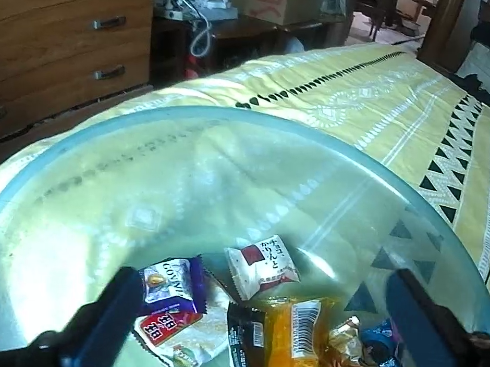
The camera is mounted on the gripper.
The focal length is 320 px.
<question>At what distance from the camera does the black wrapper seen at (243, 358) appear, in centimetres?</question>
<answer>21.6 cm, roughly.</answer>
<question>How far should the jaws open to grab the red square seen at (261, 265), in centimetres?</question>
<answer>roughly 5.7 cm</answer>
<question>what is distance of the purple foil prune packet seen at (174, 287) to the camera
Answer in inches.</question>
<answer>About 9.0 in.</answer>
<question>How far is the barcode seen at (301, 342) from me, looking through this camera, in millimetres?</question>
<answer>Maybe 217 mm.</answer>
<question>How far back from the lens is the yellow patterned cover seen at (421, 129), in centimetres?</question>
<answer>63.8 cm or so.</answer>
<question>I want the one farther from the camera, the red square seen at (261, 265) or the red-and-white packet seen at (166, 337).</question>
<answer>The more distant is the red square.</answer>
